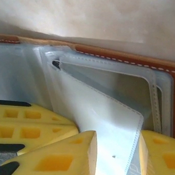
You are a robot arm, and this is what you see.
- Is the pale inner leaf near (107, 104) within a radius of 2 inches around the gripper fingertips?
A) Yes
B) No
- A
